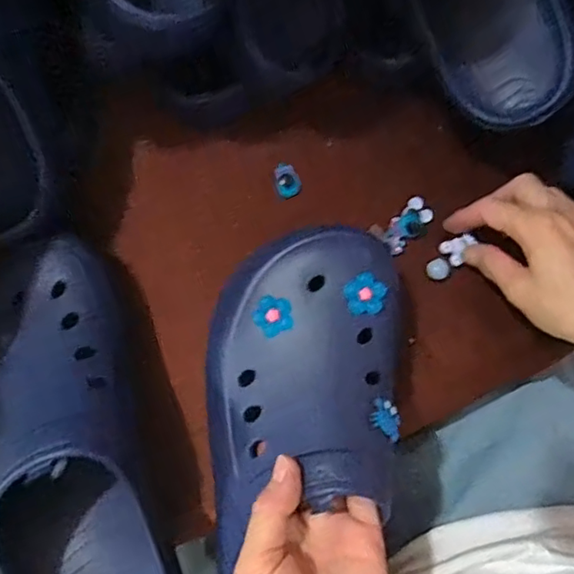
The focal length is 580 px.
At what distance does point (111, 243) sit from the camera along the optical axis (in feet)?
1.462

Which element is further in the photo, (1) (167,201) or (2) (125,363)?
(1) (167,201)

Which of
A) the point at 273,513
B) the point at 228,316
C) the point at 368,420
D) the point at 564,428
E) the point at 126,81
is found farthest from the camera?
the point at 564,428

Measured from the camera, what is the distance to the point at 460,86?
38.9cm

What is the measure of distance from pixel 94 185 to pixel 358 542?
305 millimetres

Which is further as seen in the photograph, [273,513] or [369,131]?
[369,131]

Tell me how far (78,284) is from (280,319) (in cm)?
13.4

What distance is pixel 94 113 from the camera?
41.9 centimetres

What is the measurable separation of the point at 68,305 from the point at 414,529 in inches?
12.51

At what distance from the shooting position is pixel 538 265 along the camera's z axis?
360 mm

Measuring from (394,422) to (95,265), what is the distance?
21.4cm

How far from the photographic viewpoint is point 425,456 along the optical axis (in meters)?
0.485

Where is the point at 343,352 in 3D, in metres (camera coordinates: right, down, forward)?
(0.033, 0.038, 0.341)

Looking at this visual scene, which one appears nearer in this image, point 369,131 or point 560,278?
point 560,278

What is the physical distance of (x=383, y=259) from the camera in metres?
0.355

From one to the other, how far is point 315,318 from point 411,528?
22.7cm

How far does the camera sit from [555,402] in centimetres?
51.1

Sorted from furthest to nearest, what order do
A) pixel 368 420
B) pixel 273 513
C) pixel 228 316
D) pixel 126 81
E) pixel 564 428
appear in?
pixel 564 428, pixel 126 81, pixel 228 316, pixel 368 420, pixel 273 513

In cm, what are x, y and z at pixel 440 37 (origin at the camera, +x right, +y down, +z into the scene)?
(10.0, -16.2, 37.8)

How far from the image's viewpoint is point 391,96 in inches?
17.88

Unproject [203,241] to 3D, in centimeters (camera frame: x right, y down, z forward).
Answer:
(-6.7, -3.6, 46.9)

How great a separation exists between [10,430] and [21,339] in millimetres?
55

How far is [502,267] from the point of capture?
1.268ft
